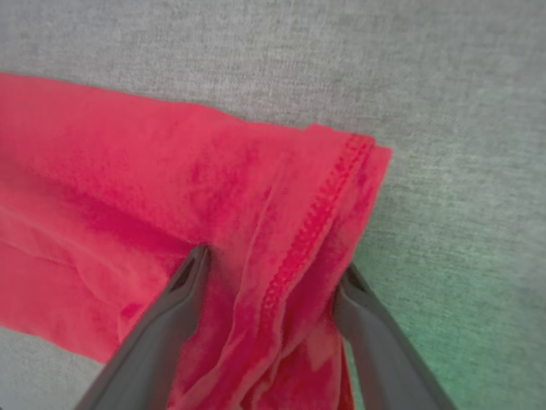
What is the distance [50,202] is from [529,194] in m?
0.17

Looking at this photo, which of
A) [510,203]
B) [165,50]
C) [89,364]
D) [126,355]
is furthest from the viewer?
[89,364]

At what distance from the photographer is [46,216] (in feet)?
0.35

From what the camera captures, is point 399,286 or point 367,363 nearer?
point 367,363

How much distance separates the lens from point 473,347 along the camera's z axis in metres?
0.09

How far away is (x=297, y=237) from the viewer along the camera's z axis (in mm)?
79

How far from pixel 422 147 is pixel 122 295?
118 mm

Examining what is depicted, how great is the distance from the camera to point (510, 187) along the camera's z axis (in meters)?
0.08

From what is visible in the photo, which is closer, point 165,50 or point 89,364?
point 165,50

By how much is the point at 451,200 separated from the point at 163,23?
0.396 ft

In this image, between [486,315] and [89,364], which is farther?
[89,364]

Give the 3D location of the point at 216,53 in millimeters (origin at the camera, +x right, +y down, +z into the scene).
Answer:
(-21, -56, 101)

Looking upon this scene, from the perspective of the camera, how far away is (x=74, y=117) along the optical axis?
0.11 metres

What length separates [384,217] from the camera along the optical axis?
9.2 cm

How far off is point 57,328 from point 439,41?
0.600 ft

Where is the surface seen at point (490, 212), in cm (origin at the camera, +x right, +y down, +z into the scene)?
(6.5, 0.2, 8.6)

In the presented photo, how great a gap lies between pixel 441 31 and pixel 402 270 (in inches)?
2.97

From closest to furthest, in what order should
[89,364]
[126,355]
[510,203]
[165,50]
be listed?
[126,355], [510,203], [165,50], [89,364]

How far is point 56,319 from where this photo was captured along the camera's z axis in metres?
0.12

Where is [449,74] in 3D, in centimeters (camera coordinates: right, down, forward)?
(5.4, -4.0, 8.7)

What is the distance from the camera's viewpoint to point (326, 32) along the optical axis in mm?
93

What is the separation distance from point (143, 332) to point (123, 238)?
48 mm

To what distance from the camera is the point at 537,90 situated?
0.08 m
